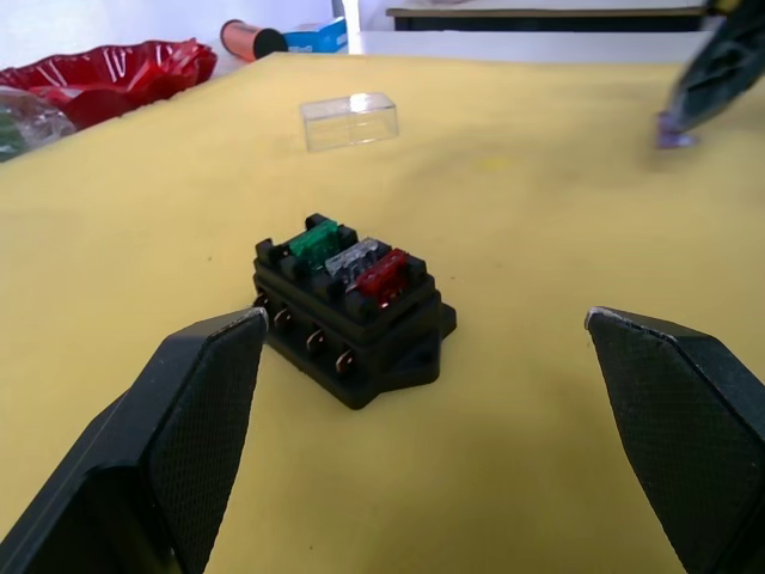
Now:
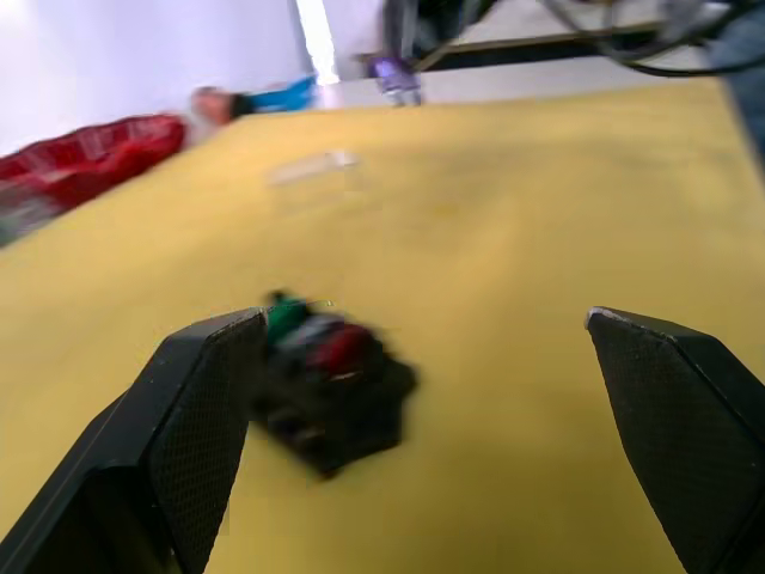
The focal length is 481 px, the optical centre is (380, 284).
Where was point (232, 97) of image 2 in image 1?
[262, 32]
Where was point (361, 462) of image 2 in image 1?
[392, 392]
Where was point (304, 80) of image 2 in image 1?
[336, 24]
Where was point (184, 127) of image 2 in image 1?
[213, 56]
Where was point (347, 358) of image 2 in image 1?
[390, 286]
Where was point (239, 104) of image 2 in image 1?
[269, 40]
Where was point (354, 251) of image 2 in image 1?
[387, 194]
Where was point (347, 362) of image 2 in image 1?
[389, 291]
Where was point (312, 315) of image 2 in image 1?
[354, 241]
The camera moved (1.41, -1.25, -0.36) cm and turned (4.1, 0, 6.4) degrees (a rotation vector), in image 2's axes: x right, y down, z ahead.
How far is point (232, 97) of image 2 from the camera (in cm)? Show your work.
In image 1: (262, 32)
Lens distortion: small
Corrected for the turn = (262, 32) rotated by (-4.1, 0, -6.4) degrees = (241, 88)
Parallax in x = 241 - 232 = 9 px, too small to triangulate
Estimated depth ≈ 67.4 cm
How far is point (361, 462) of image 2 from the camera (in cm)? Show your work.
In image 1: (392, 392)
Lens distortion: small
Corrected for the turn = (392, 392) rotated by (-4.1, 0, -6.4) degrees = (406, 427)
Parallax in x = 406 - 361 = 45 px
Pixels from centre = 406 - 380 = 26 px
Depth = (focal length × move right - pixels from centre × move ahead) / parallax = (481 × 1.41 - 26 × (-0.36)) / 45 = (678.21 - (-9.36)) / 45 = 687.57 / 45 = 15.3 cm
